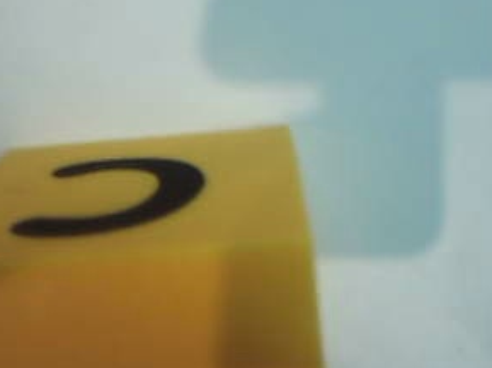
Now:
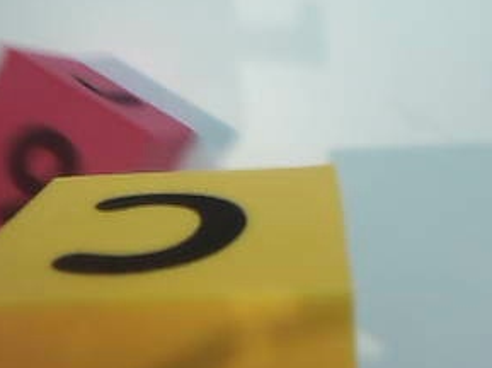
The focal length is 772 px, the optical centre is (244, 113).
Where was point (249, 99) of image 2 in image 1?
out of view
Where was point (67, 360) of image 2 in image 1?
moved
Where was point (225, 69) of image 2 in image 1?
out of view
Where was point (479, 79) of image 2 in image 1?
out of view
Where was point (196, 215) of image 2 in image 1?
moved
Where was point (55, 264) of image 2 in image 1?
on the gripper
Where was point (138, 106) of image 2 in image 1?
out of view
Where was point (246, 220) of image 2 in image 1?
moved
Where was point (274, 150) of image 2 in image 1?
out of view
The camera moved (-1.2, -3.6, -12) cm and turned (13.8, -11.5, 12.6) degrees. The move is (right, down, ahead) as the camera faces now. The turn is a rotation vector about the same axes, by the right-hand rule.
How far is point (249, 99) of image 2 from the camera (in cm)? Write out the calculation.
Match in image 1: out of view, so can't triangulate
Depth ≈ 25.0 cm
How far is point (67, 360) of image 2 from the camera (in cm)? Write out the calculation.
Match in image 1: it moved, so can't triangulate
Depth ≈ 8.6 cm
